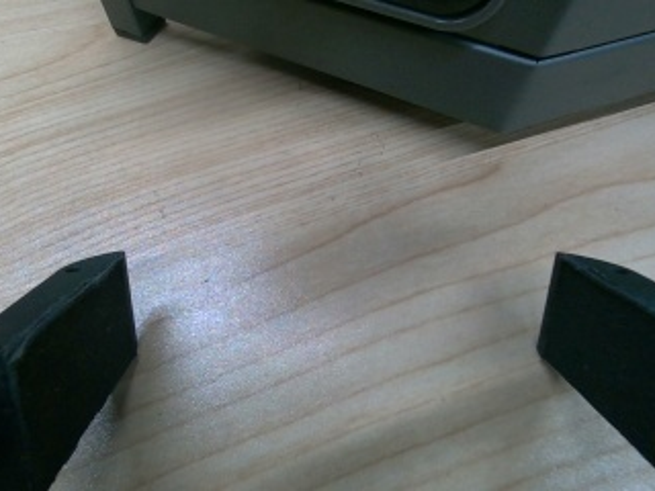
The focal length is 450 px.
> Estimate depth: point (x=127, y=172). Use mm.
158 mm
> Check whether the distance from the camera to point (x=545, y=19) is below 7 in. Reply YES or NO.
YES
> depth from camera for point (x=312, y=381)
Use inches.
5.1 in
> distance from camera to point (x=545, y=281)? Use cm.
14.8 cm
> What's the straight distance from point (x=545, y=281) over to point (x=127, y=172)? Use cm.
14.8 cm
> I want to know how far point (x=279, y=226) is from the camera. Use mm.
151 mm
